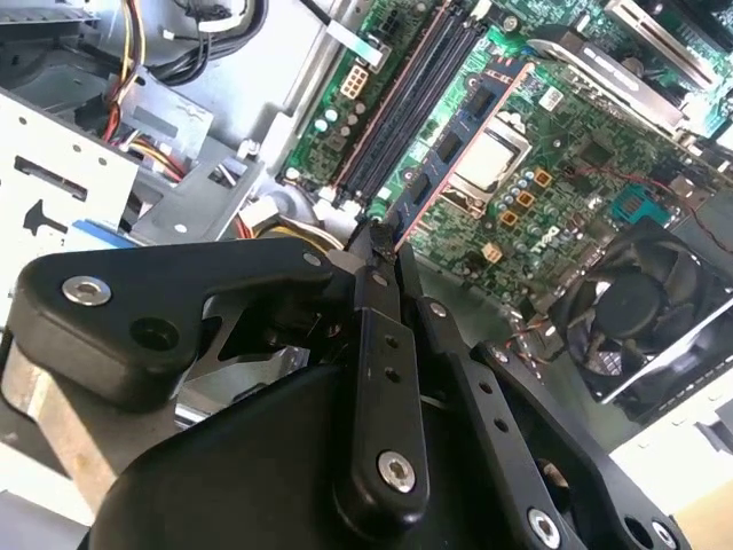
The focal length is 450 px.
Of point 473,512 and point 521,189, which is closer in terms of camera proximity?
point 473,512

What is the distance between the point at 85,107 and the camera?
26.1 centimetres

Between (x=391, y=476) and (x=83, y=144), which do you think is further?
(x=83, y=144)

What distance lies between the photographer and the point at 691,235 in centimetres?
28.3

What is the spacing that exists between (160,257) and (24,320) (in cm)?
2.5

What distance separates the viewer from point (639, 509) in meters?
0.08

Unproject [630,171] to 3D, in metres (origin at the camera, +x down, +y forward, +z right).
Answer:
(-0.075, 0.328, 0.194)

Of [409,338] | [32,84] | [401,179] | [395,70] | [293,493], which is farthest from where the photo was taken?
[401,179]

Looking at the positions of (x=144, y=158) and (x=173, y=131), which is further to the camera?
(x=144, y=158)

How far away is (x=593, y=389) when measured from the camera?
26.2cm

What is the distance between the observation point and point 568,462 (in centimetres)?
9.0

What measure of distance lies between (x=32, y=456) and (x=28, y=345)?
0.02m

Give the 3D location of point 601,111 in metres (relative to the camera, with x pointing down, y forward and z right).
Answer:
(-0.111, 0.307, 0.162)

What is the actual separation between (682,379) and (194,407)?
0.27m

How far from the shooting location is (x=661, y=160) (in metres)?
0.32

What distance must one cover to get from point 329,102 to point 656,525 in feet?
0.94

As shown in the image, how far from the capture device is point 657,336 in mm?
243

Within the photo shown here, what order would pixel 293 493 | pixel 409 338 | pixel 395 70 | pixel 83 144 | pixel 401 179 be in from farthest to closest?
pixel 401 179, pixel 395 70, pixel 83 144, pixel 409 338, pixel 293 493

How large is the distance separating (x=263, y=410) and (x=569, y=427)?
66 mm

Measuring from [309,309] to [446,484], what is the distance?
0.171 feet

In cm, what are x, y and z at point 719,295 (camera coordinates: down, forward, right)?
(1.0, 22.2, 17.6)

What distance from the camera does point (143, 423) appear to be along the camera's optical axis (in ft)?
0.22

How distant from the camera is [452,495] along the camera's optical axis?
71 millimetres
